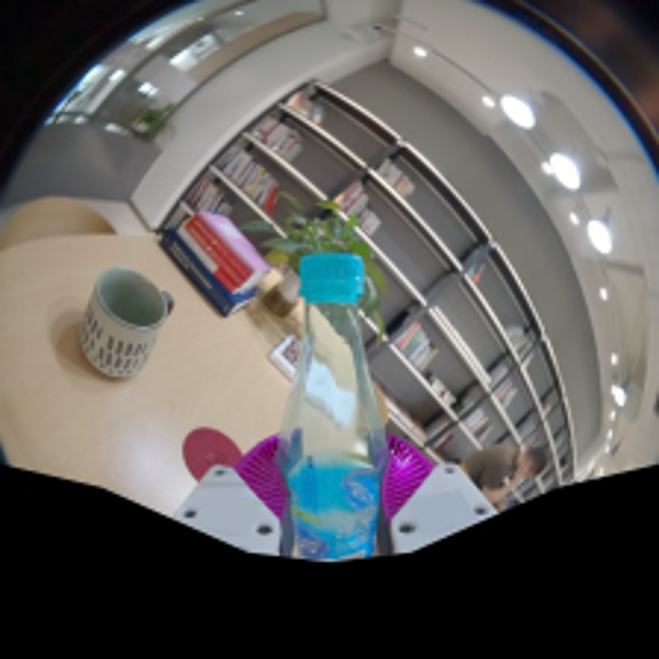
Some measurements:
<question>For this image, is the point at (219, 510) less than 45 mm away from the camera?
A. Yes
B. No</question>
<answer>B.</answer>
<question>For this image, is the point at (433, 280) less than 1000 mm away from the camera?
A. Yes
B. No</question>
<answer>B.</answer>
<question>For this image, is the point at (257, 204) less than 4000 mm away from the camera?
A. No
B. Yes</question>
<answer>B.</answer>
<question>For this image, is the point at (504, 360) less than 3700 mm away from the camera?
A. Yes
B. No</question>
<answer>A.</answer>
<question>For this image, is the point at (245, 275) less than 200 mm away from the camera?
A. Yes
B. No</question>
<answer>B.</answer>
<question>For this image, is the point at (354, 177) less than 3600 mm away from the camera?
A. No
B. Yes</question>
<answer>B.</answer>
